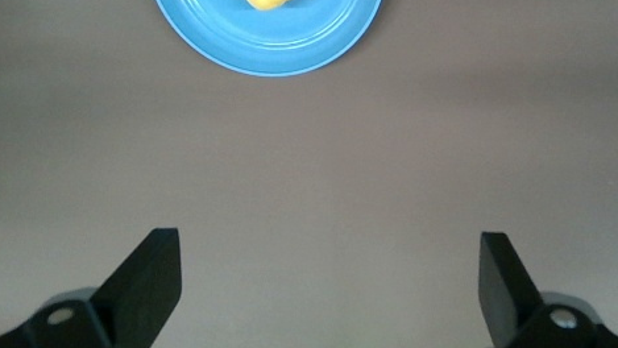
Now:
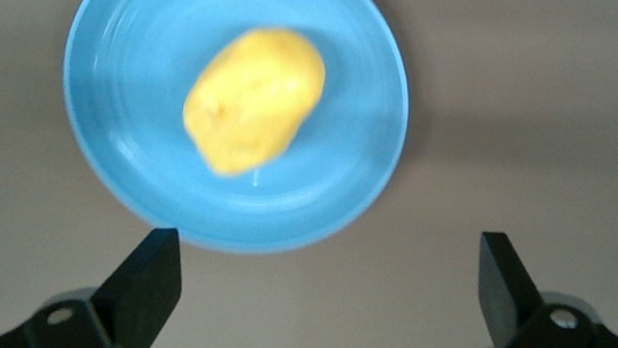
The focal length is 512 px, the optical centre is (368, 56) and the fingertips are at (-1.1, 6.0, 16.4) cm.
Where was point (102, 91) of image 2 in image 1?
out of view
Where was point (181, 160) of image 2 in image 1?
[229, 5]
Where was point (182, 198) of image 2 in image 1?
[233, 39]
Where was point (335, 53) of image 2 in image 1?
out of view
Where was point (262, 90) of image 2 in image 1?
out of view
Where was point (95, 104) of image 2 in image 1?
out of view
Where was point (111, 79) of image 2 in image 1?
out of view
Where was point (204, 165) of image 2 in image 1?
[248, 3]
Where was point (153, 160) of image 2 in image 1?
[207, 8]
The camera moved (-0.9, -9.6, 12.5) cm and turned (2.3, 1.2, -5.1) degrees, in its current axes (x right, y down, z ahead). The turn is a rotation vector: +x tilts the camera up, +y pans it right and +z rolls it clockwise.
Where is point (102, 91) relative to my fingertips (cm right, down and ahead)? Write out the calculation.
In image 1: out of view, so can't triangulate
Depth by eye ~ 30.5 cm
Right of the camera ~ -16.0 cm
Down from the camera ~ 2.1 cm
From the fingertips = (right, down, depth) - fingertips = (-16.0, 2.1, 30.5) - (-1.1, 6.0, 16.4) = (-14.9, -3.9, 14.1) cm
Between the fingers? no
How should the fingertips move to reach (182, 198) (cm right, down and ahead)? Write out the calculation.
In image 1: (233, 39)
Lens distortion: small
With the camera's turn undone = (233, 39) rotated by (-2.3, -1.2, 5.1) degrees = (223, 47)
Parallax in y = 47 - 198 = -151 px
Pixels from centre = 47 - 56 = -9 px
Depth = (focal length * move down - pixels from centre * move ahead) / parallax = (512 * (-9.6) - (-9) * 12.5) / (-151) = (-4915.2 - (-112.5)) / (-151) = -4802.7 / (-151) = 31.8 cm
Right of the camera = (x - centre x) * depth / focal length = (182 - 368) * 31.8 / 512 = -11.6 cm
Down from the camera = (y - centre y) * depth / focal length = (198 - 56) * 31.8 / 512 = 8.8 cm
From the fingertips = (right, down, depth) - fingertips = (-11.6, 8.8, 31.8) - (-1.1, 6.0, 16.4) = (-10.5, 2.8, 15.4) cm
Between the fingers? no
